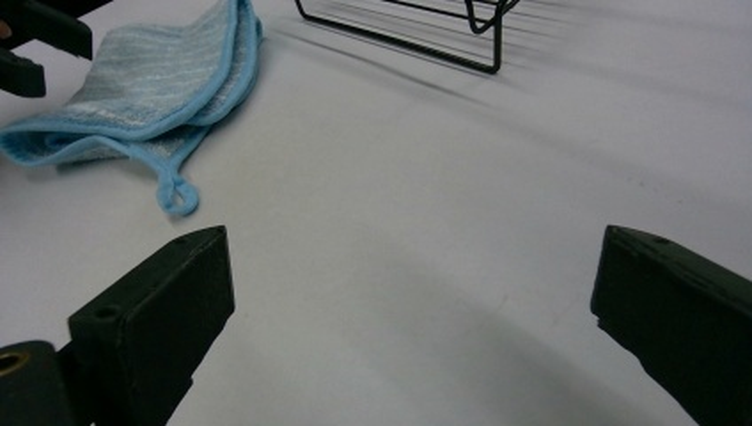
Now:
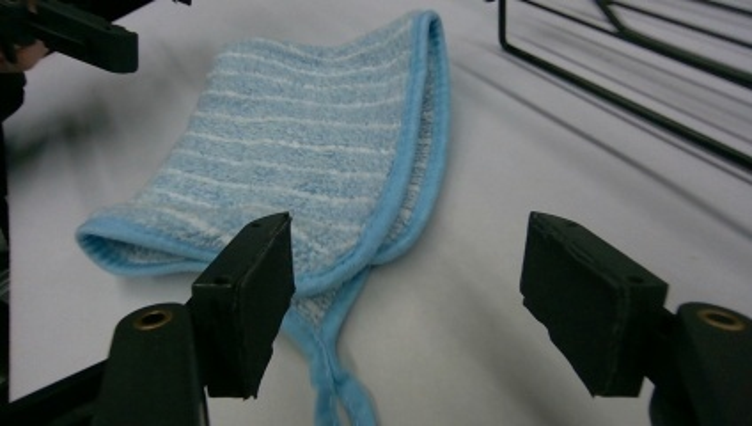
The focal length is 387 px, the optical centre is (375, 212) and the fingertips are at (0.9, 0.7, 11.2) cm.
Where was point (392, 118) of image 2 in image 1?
[216, 50]
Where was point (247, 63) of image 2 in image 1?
[127, 39]
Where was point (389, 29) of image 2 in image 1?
[218, 6]
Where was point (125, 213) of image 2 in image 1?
[32, 120]
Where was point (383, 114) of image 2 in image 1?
[212, 49]
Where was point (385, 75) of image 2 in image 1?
[216, 32]
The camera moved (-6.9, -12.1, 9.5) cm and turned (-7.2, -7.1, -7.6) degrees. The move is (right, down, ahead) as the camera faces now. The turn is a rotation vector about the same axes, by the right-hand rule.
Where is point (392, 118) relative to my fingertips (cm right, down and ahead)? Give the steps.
In image 1: (216, 50)
Lens distortion: small
Without the rotation = (216, 50) rotated by (7.2, 7.1, 7.6) degrees = (287, -20)
Shift in y = -20 − 118 = -138 px
Pixels from centre = -20 − 212 = -232 px
Depth = (focal length × move down − pixels from centre × move ahead) ÷ shift = (387 × (-12.1) − (-232) × 9.5) ÷ (-138) = (-4682.7 − (-2204)) ÷ (-138) = -2478.7 ÷ (-138) = 18.0 cm
Right of the camera = (x − centre x) × depth ÷ focal length = (392 − 375) × 18.0 ÷ 387 = 0.8 cm
Down from the camera = (y − centre y) × depth ÷ focal length = (118 − 212) × 18.0 ÷ 387 = -4.4 cm
Offset = (right, down, depth) − fingertips = (0.8, -4.4, 18.0) − (0.9, 0.7, 11.2) = (-0.1, -5.1, 6.8) cm
Between the fingers? no
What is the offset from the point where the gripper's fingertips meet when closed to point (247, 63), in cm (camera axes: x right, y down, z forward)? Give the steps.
In image 1: (127, 39)
Lens distortion: small
Without the rotation = (127, 39) rotated by (7.2, 7.1, 7.6) degrees = (203, -38)
Shift in y = -38 − 63 = -101 px
Pixels from centre = -38 − 212 = -250 px
Depth = (focal length × move down − pixels from centre × move ahead) ÷ shift = (387 × (-12.1) − (-250) × 9.5) ÷ (-101) = (-4682.7 − (-2375)) ÷ (-101) = -2307.7 ÷ (-101) = 22.8 cm
Right of the camera = (x − centre x) × depth ÷ focal length = (247 − 375) × 22.8 ÷ 387 = -7.5 cm
Down from the camera = (y − centre y) × depth ÷ focal length = (63 − 212) × 22.8 ÷ 387 = -8.8 cm
Offset = (right, down, depth) − fingertips = (-7.5, -8.8, 22.8) − (0.9, 0.7, 11.2) = (-8.4, -9.5, 11.6) cm
Between the fingers? no
